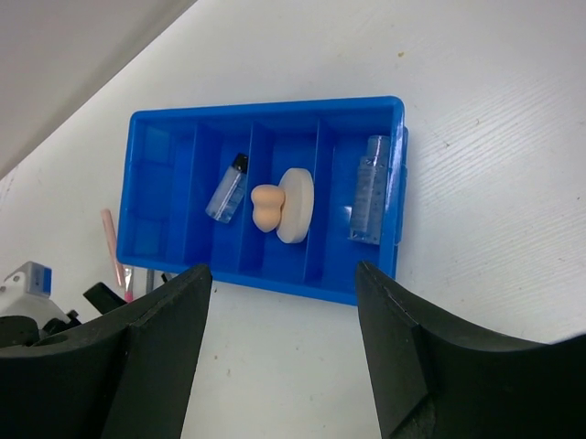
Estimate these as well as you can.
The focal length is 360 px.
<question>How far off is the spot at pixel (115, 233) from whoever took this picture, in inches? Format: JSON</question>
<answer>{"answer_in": 23.0}</answer>
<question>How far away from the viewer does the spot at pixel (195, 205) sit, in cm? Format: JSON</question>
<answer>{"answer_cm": 46.5}</answer>
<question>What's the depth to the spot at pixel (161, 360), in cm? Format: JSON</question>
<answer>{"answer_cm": 9.4}</answer>
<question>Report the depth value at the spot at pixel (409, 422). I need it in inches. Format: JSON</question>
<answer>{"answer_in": 3.2}</answer>
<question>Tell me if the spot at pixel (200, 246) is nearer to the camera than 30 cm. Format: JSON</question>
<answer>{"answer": false}</answer>
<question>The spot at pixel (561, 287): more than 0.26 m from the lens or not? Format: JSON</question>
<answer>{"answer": true}</answer>
